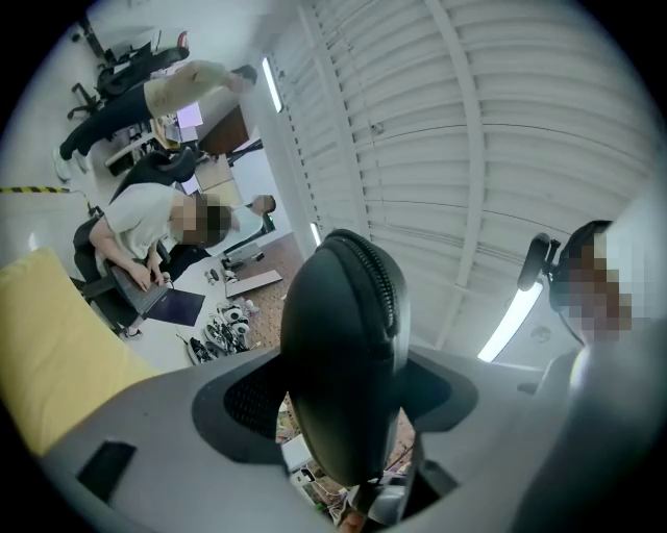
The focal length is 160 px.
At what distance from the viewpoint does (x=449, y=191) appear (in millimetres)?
1276

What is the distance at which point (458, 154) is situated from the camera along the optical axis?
1.025 m

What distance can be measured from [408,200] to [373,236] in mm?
881

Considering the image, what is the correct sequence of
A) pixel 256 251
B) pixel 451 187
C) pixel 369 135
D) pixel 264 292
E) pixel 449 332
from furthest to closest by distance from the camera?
pixel 256 251 → pixel 264 292 → pixel 449 332 → pixel 369 135 → pixel 451 187

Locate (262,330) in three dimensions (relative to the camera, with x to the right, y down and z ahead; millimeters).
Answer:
(-1755, 1427, 3323)

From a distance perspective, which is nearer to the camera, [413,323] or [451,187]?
[451,187]

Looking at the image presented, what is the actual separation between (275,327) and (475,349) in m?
3.840

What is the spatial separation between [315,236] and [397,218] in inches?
67.52

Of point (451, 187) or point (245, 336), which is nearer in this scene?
point (451, 187)

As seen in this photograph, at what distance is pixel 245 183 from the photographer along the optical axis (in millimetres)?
5514

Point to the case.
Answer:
(340, 353)

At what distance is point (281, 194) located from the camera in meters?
3.542

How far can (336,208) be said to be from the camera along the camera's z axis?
287.6 centimetres

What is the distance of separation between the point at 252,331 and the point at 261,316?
447 mm

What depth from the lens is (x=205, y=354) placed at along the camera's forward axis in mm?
1393

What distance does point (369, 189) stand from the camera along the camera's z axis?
2.063 metres

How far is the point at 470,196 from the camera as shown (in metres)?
1.112

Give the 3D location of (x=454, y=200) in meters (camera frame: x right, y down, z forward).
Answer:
(1.166, -0.689, 1.282)
